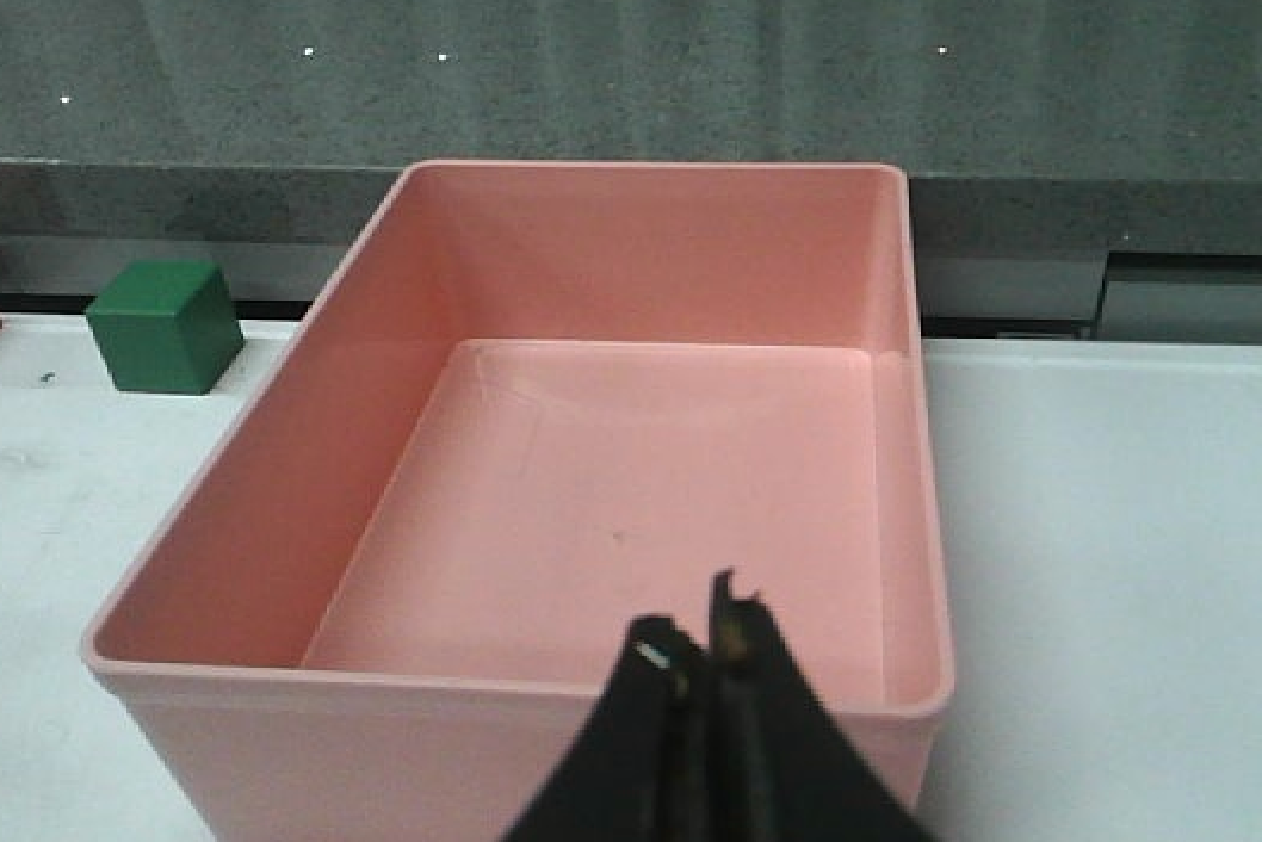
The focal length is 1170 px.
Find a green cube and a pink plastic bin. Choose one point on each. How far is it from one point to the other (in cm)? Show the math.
Green cube: at (161, 323), depth ≈ 57.3 cm
Pink plastic bin: at (576, 389), depth ≈ 58.0 cm
Difference across the image ≈ 20.3 cm
Depth difference = 58.0 - 57.3 = 0.7 cm
Total distance = √(difference across the image² + depth difference²) = √(20.3² + 0.7²) = 20.3 cm
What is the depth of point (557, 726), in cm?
31.8
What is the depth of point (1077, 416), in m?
0.553
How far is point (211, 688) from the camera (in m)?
0.322
